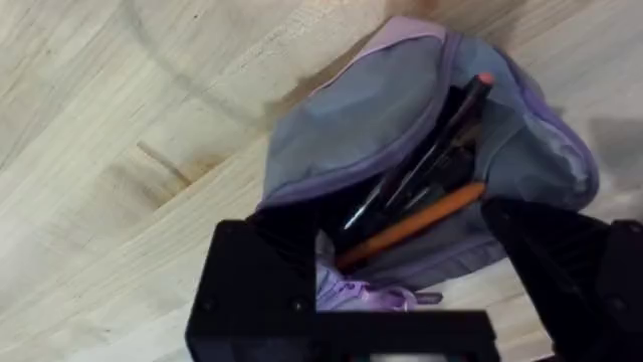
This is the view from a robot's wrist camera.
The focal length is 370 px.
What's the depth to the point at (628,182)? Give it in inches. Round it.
~10 in
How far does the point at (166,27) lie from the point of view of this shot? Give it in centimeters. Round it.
~22 cm
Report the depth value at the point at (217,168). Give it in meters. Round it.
~0.26 m
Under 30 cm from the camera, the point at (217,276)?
yes
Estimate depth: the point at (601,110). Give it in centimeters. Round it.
~22 cm
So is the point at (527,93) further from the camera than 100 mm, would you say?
yes
